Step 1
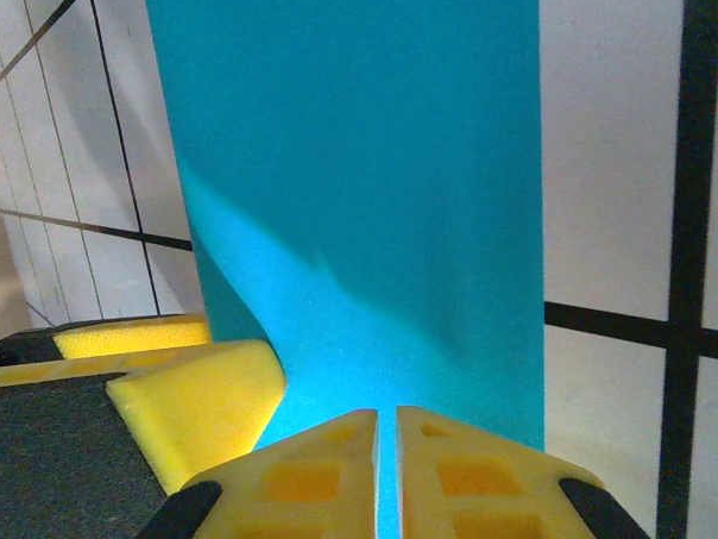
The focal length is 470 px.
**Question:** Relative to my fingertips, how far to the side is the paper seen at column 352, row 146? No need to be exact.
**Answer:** For the fingers to line up with the paper seen at column 352, row 146, the hand should shift 7 millimeters left.

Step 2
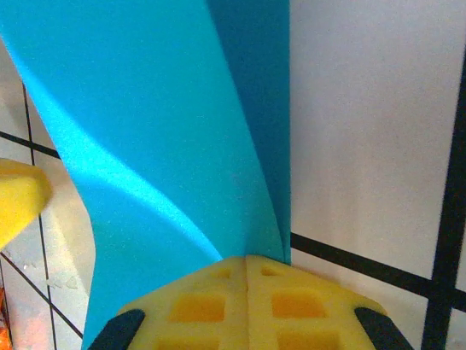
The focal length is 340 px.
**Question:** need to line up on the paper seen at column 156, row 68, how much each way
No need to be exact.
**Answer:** Pointing the fingers straight at the paper seen at column 156, row 68 calls for a shift of 22 millimeters left and 53 millimeters up.

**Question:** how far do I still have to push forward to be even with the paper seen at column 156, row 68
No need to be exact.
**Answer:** The approach-axis offset between the TCP and the paper seen at column 156, row 68 is 13 millimeters.

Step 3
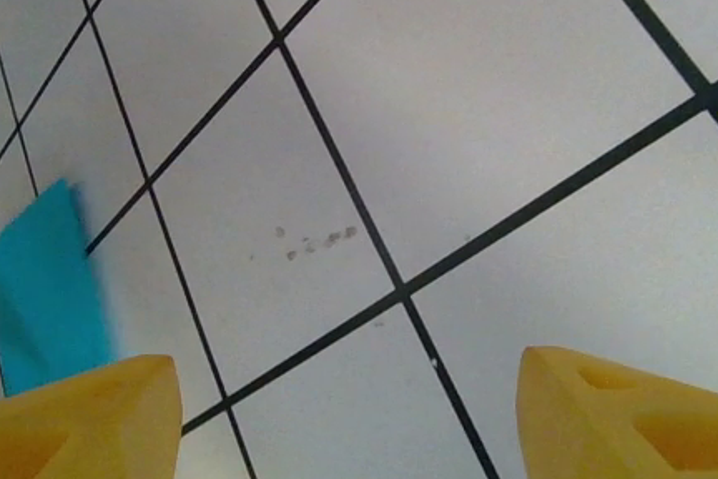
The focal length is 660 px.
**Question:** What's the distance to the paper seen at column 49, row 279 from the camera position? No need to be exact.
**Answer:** Along the camera's viewing axis, the paper seen at column 49, row 279 is 344 millimeters out.

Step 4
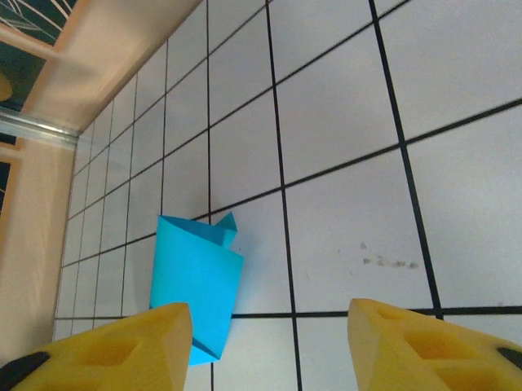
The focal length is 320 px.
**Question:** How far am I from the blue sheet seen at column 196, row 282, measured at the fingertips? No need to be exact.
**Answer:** The Euclidean distance from the gripper fingertips to the blue sheet seen at column 196, row 282 is 193 millimeters.

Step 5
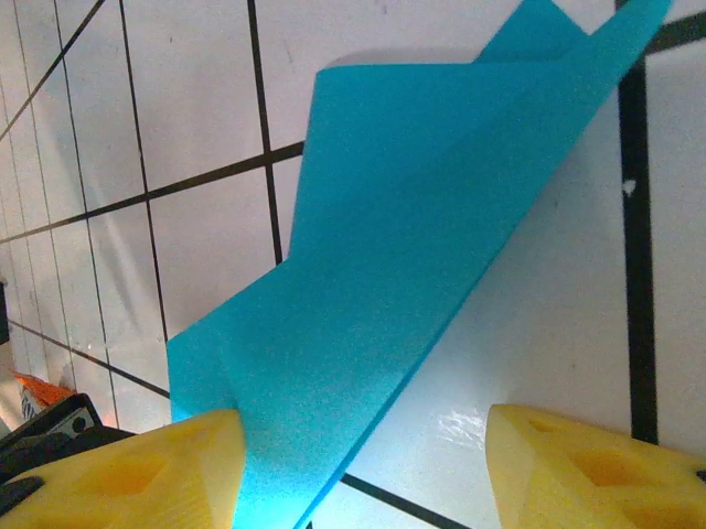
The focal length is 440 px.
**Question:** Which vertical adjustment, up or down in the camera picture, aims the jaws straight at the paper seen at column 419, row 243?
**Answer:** To point straight at the paper seen at column 419, row 243, the robot's hand shifts in its camera picture up.

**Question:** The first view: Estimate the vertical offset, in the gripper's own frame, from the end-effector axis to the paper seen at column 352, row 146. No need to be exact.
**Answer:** The TCP, moving up or down in the tool frame to center on the paper seen at column 352, row 146, needs to go 50 millimeters up.

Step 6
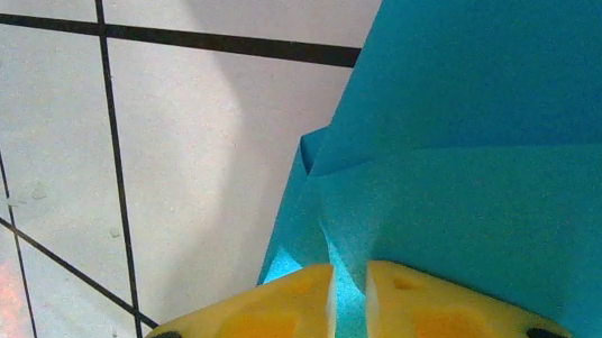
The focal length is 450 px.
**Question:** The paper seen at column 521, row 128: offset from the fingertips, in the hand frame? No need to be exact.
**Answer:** In gripper coordinates, the offset from the fingertips to the paper seen at column 521, row 128 is 25 millimeters right, 42 millimeters up and 9 millimeters back.

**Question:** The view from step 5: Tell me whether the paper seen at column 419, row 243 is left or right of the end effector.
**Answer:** To line up with the paper seen at column 419, row 243, the gripper must shift right.

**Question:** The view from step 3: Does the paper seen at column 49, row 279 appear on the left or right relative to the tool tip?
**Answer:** Horizontally, the paper seen at column 49, row 279 is offset from the gripper to the left.

